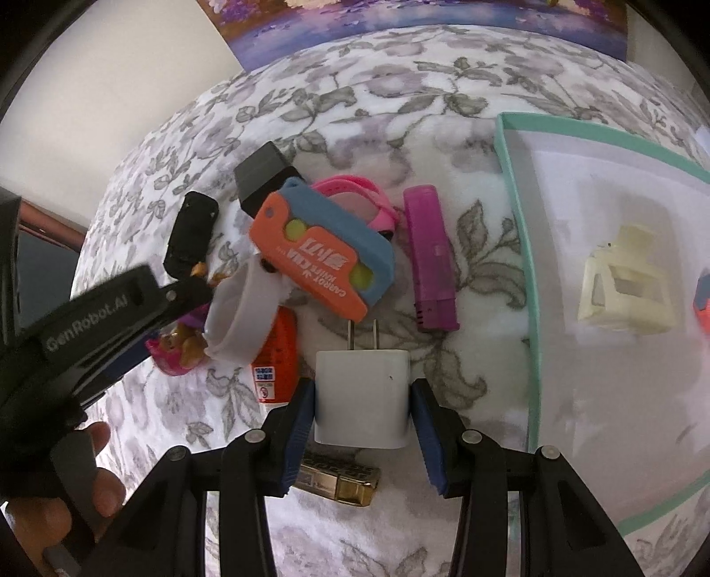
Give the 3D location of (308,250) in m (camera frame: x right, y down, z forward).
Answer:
(-0.023, -0.028, 0.118)

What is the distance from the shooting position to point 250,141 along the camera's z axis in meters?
0.201

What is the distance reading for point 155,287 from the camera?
0.078 metres

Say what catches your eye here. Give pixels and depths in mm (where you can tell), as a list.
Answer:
- white charger (361,397): 107 mm
- purple lighter (432,257): 129 mm
- pink strap (359,198)
- green-rimmed tray (562,370): 105 mm
- gold-ended bar (340,482): 110 mm
- white ring (242,306)

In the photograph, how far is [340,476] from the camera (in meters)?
0.111

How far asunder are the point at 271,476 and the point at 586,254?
0.173 meters

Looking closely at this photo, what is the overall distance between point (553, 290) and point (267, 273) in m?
0.143

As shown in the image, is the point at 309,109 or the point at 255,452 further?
the point at 309,109

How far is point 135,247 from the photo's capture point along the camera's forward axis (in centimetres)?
24.4

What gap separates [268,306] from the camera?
122 mm

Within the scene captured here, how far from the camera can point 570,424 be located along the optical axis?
0.097m

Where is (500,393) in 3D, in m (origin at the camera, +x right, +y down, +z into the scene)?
(0.068, 0.038, 0.115)

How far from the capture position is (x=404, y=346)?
13.4 centimetres

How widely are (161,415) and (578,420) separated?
296 millimetres

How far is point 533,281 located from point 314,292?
97mm

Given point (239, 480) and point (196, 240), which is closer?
point (239, 480)

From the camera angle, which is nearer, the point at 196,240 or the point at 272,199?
the point at 272,199

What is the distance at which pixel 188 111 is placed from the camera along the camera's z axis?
0.306 meters
